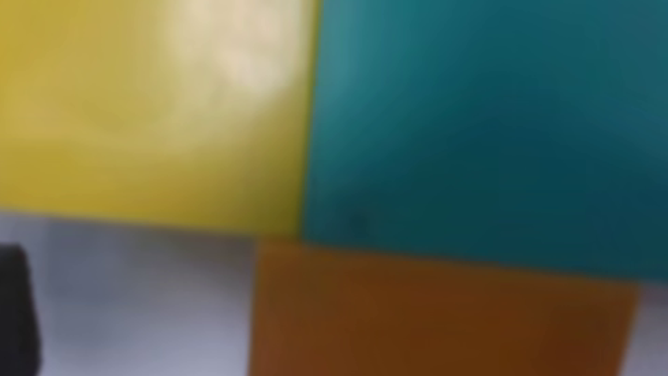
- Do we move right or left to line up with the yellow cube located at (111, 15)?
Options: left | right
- left
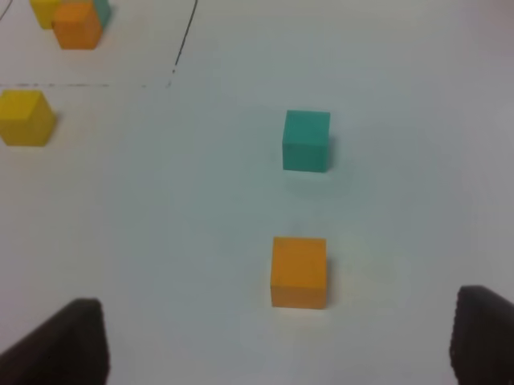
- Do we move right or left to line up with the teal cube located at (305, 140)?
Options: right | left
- right
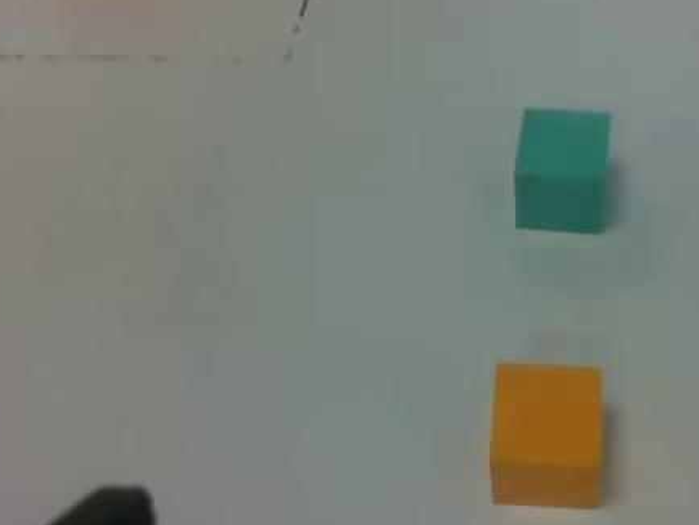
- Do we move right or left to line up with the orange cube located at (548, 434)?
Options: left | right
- right
